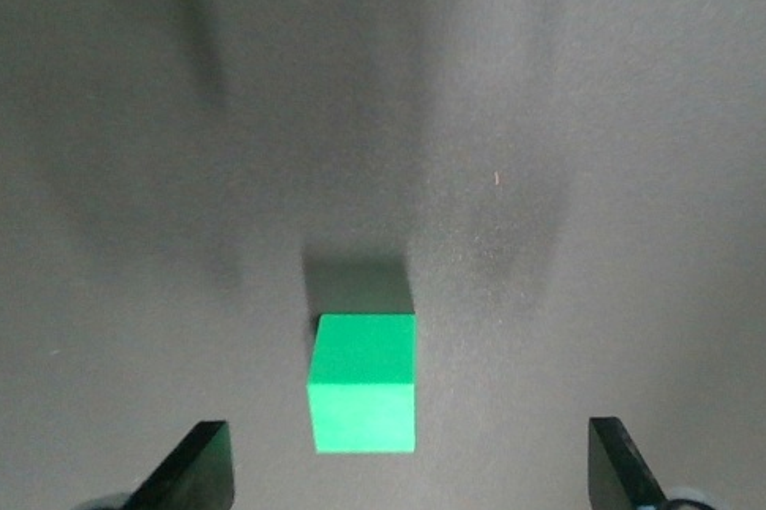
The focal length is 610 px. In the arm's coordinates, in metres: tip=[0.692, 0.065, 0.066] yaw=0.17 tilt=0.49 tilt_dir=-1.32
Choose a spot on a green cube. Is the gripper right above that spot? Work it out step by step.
Green cube: pixel (362, 406)
Where the gripper would land: (412, 300)
Offset right in the picture ≈ -0.017 m
Offset up in the picture ≈ -0.014 m
Picture right, in the arm's axes = (cos(yaw), sin(yaw)) = (cos(0.17), sin(0.17)) = (0.986, 0.169)
Picture up, in the arm's axes = (-sin(yaw), cos(yaw)) = (-0.169, 0.986)
Move = offset right × picture right + offset up × picture up = -0.017 × (0.986, 0.169) + (-0.014) × (-0.169, 0.986) = (-0.014, -0.017) m
Target = tip + move = (0.692, 0.065) + (-0.014, -0.017) = (0.678, 0.048) m
Distance to move = √((-0.014)² + (-0.017)²) = 0.022 m
Lined up (within 0.02 m)? 0.022 ≥ 0.02, so no
